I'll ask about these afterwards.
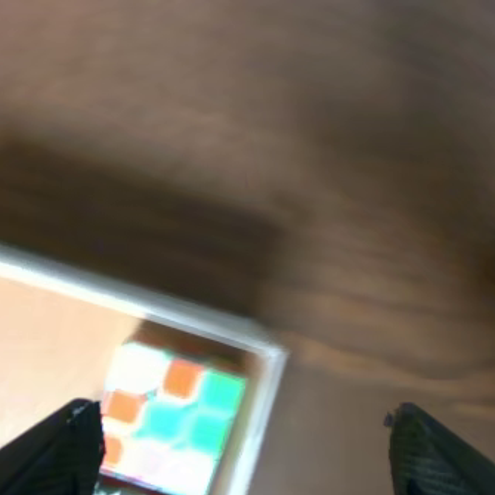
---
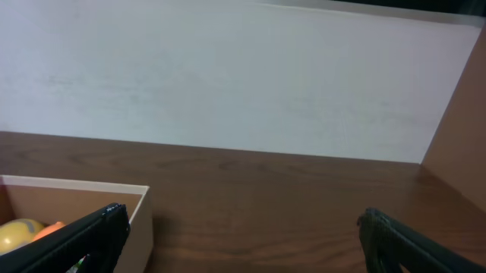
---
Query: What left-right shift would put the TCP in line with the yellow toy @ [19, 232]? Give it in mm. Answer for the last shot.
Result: Looks like 247 mm to the left.
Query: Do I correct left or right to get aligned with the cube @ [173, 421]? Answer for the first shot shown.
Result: Left, no doubt.
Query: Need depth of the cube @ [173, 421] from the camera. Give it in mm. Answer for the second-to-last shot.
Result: Roughly 212 mm.
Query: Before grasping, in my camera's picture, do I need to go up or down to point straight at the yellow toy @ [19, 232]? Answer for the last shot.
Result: Direction: down.
